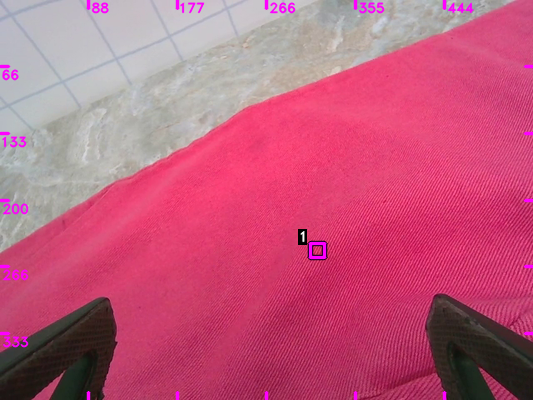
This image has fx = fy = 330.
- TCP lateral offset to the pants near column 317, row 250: 0.026 m to the right
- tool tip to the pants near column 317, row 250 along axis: 0.077 m
